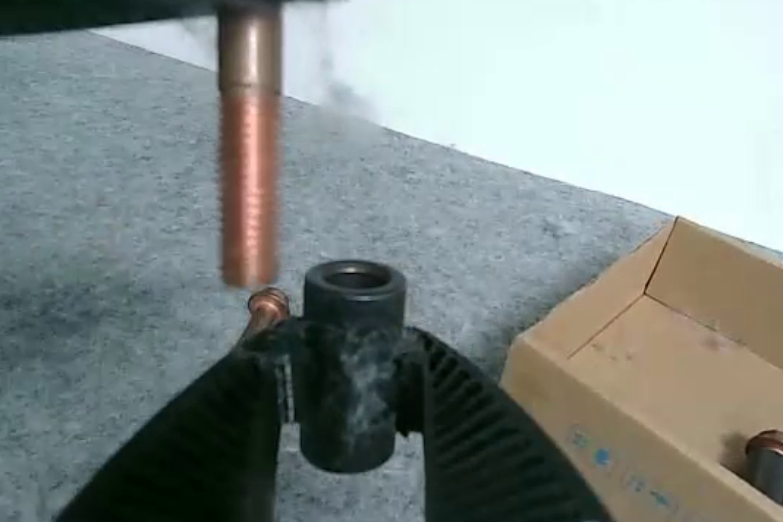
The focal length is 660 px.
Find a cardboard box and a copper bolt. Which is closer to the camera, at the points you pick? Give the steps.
Cardboard box: pixel (698, 346), depth: about 33.5 cm
Copper bolt: pixel (248, 30), depth: about 9.2 cm
Comparison: 9.2 < 33.5
Closer: copper bolt
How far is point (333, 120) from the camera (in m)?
0.533
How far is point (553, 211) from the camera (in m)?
0.444
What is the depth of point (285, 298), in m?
0.320
